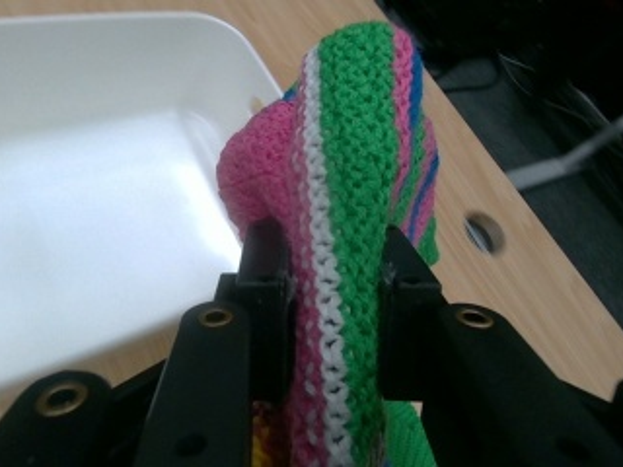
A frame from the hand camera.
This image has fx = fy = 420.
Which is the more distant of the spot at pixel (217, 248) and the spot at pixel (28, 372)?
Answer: spot at pixel (217, 248)
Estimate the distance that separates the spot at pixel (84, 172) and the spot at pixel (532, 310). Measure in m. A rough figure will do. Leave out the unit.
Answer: 0.42
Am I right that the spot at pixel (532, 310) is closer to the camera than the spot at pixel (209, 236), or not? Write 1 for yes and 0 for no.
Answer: 0
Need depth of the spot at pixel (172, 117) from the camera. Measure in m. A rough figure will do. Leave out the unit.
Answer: 0.36
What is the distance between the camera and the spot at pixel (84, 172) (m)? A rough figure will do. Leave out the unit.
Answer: 0.31
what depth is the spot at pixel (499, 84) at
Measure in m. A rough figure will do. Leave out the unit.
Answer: 1.84
